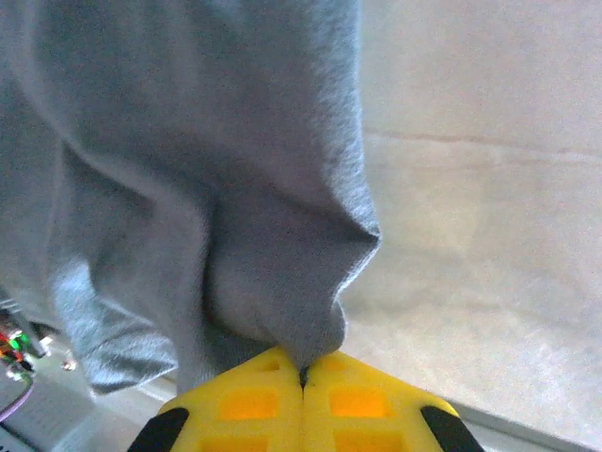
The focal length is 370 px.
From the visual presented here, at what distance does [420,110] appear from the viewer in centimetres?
8.3

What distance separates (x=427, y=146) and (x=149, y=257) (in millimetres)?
93

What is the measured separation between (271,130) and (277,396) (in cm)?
6.2

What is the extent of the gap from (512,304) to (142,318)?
0.121m

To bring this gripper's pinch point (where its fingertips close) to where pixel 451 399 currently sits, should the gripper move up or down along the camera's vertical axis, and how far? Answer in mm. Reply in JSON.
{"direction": "down", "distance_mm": 25}

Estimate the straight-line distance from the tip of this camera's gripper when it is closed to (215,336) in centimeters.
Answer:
3.2

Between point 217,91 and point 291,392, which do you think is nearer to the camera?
point 291,392

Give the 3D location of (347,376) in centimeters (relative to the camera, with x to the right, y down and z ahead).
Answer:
(1.0, 3.0, 7.4)

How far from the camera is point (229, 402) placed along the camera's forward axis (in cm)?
6.9

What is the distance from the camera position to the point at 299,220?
100 millimetres

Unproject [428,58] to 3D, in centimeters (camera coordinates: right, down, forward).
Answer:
(2.8, -3.5, 7.7)

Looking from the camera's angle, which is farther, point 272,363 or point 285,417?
point 272,363

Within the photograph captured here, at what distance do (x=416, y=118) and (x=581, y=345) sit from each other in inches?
2.93

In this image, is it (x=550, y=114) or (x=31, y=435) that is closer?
(x=550, y=114)

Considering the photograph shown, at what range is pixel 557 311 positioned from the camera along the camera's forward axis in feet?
0.309

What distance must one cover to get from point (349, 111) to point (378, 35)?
0.055 feet

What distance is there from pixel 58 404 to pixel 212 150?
0.439m

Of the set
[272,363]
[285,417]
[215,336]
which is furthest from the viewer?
[215,336]

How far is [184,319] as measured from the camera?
114mm

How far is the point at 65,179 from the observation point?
133mm

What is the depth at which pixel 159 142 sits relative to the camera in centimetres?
11.2

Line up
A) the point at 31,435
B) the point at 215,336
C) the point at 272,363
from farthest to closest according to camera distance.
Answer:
the point at 31,435 > the point at 215,336 > the point at 272,363

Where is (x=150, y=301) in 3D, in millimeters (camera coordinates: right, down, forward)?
(-49, 25, 124)

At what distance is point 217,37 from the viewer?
0.298 feet

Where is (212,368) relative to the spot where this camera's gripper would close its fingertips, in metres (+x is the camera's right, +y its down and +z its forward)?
(-0.026, 0.006, 0.014)

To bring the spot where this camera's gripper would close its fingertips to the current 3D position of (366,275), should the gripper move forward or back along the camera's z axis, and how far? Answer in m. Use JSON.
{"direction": "forward", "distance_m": 0.023}

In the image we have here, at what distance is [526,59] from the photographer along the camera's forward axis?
0.070 metres
